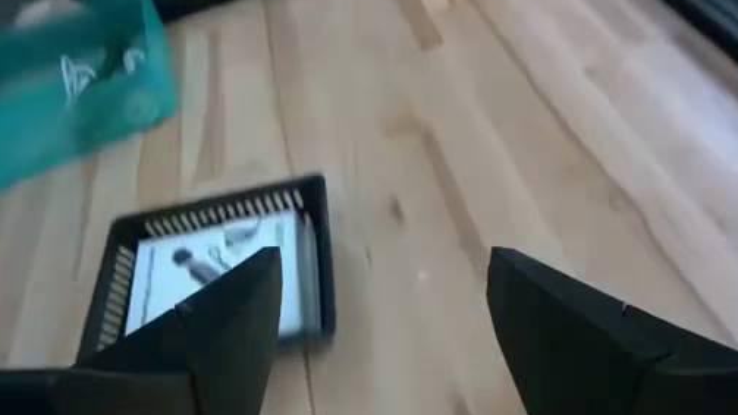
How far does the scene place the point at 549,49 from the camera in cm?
41.2

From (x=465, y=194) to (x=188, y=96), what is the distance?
306 mm

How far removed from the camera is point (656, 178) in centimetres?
32.4

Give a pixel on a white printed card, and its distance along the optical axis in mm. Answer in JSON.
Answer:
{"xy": [217, 247], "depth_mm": 318}

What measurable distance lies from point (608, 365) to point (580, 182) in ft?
0.951

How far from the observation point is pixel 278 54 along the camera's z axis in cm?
48.7

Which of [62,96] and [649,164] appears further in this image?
[62,96]

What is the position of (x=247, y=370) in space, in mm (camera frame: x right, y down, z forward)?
(-20, 27, 79)

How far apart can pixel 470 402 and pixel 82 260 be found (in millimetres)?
319

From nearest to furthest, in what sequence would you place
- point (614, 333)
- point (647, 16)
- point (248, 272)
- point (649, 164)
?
point (614, 333) → point (248, 272) → point (649, 164) → point (647, 16)

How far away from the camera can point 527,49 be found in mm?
418

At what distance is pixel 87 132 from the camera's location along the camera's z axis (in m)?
0.435

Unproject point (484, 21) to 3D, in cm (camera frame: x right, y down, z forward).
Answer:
(11.0, -17.7, 45.0)

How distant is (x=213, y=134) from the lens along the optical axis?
0.437 m

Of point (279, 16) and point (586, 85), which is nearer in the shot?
point (586, 85)

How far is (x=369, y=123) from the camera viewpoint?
0.404 m

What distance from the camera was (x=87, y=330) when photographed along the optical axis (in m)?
0.280

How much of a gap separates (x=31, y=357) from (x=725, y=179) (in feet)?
1.618
